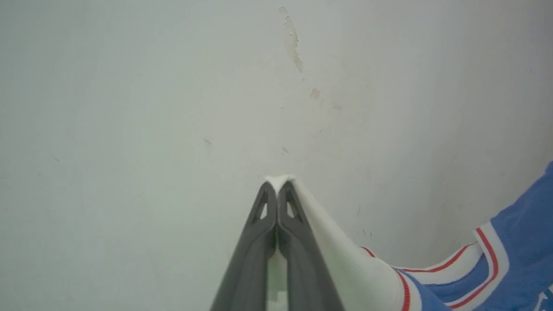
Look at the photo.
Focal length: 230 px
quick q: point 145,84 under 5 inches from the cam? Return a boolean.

False

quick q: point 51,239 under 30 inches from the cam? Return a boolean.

True

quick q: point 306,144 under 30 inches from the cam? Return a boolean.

True

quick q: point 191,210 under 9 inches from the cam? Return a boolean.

False

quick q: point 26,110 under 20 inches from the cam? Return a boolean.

True

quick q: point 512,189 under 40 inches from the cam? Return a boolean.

True

